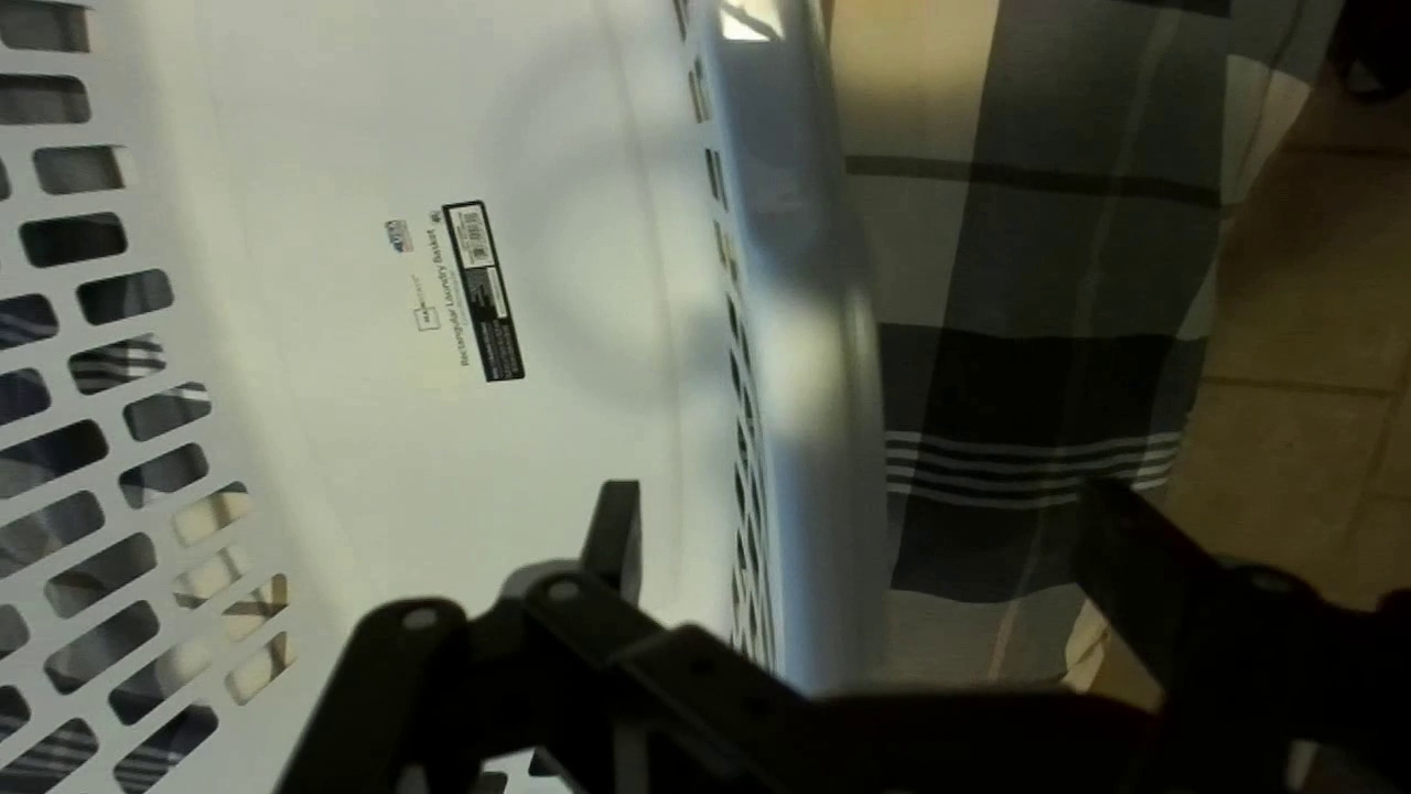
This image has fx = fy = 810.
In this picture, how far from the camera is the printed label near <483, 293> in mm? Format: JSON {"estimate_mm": 440}
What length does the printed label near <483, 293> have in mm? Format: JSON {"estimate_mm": 84}
